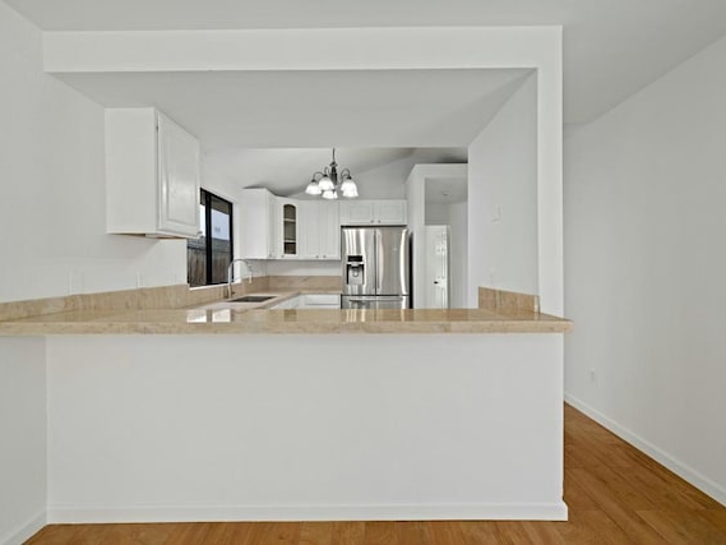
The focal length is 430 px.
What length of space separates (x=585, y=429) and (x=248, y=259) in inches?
156

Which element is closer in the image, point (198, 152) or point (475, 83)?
point (475, 83)

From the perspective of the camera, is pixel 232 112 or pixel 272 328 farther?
pixel 232 112

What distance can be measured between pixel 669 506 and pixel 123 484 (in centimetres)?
265

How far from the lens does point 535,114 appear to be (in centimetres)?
201

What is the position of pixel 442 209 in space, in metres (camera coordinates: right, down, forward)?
(1.26, -1.00, 6.80)

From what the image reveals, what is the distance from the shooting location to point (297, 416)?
6.58 ft

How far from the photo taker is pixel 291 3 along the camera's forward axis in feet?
5.83

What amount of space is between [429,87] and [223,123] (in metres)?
1.29

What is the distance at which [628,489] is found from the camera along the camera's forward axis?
2.28 m

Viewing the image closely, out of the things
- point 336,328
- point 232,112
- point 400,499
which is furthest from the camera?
point 232,112

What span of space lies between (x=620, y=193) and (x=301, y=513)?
2.88 meters

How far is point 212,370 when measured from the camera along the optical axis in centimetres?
199

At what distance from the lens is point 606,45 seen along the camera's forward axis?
2152mm

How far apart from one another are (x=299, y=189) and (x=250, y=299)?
2.46 metres

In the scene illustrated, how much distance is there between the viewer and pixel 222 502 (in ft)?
6.56

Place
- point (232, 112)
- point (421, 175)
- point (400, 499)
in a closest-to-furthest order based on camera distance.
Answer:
point (400, 499) → point (232, 112) → point (421, 175)

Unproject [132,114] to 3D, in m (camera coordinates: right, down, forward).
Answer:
(-1.27, -0.87, 2.33)

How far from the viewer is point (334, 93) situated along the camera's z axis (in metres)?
2.20

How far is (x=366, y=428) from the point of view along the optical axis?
6.60ft

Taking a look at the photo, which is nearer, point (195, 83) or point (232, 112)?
point (195, 83)

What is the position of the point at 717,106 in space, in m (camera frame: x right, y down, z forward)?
(1.82, -0.85, 2.20)

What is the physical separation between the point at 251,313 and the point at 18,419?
1056mm
